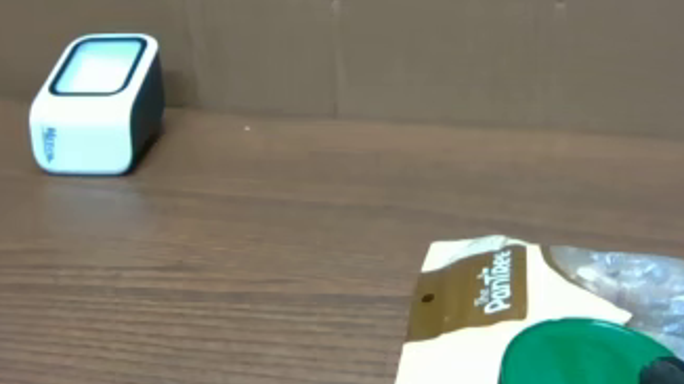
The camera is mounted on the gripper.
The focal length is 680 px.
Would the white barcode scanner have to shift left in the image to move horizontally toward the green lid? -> no
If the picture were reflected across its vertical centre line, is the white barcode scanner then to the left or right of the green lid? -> right
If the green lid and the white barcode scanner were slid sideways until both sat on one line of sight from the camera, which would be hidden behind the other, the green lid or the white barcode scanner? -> the white barcode scanner
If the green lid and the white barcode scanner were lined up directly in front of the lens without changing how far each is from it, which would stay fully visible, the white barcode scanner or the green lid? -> the green lid
